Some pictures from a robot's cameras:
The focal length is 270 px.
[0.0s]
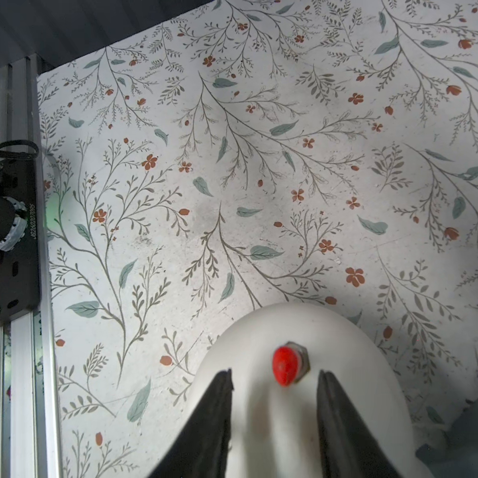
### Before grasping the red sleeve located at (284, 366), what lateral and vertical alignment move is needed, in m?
right by 0.002 m; up by 0.001 m

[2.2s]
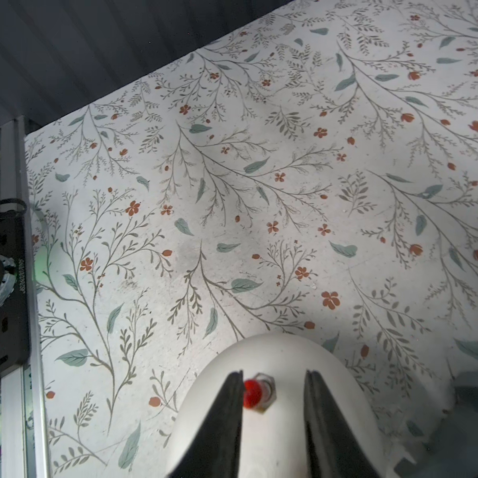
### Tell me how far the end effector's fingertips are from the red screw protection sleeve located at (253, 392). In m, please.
0.020 m

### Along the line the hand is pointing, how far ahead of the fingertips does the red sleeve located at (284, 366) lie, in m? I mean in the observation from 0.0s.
0.008 m

